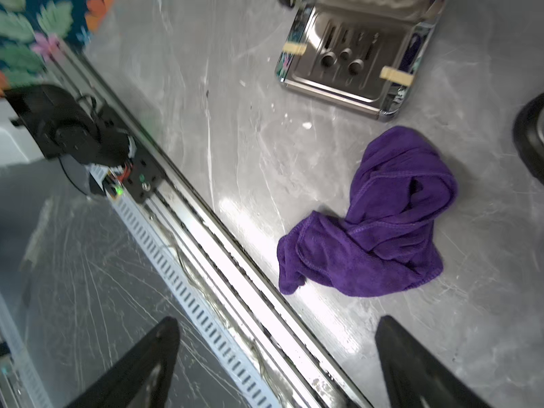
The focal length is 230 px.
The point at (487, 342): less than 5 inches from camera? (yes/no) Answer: no
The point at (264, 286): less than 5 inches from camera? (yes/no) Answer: no
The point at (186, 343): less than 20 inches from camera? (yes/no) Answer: yes
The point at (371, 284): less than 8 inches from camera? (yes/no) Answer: no
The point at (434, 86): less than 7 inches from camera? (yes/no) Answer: no
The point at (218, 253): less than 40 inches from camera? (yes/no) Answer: yes
